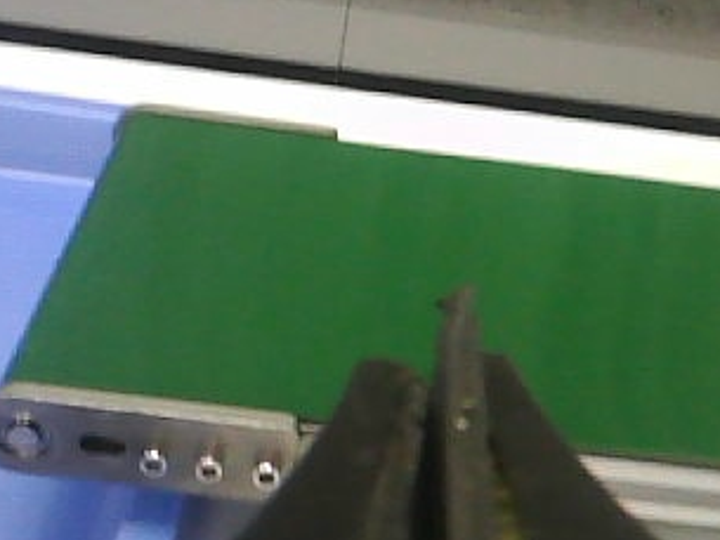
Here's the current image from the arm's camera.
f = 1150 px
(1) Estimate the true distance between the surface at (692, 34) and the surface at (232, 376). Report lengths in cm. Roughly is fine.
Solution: 36 centimetres
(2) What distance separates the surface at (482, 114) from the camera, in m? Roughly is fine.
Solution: 0.60 metres
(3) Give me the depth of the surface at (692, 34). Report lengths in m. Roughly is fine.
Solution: 0.58 metres
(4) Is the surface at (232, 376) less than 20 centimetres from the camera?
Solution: Nope
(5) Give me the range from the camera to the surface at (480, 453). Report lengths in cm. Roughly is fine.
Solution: 10 centimetres
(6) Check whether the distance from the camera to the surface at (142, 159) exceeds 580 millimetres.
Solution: Nope
